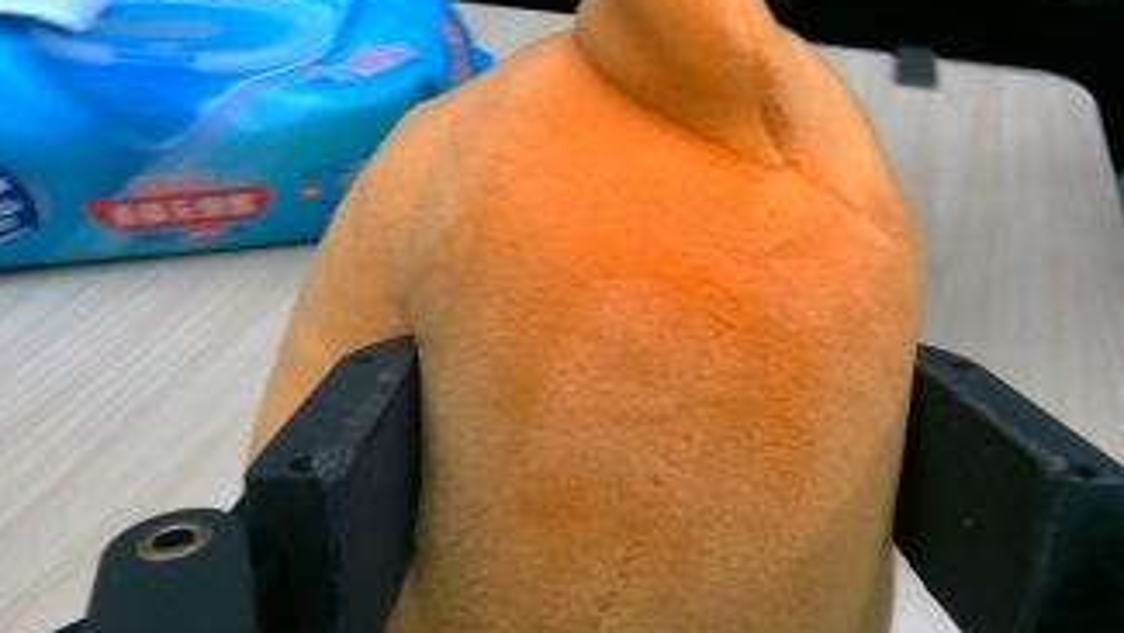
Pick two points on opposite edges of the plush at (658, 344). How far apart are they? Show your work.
Actual span ≈ 8.6 cm
Edges: (285, 344), (914, 344)
Apparent span = 914 − 285 = 629 px
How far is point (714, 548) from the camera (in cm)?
7.5
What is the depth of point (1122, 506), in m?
0.067
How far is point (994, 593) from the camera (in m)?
0.075
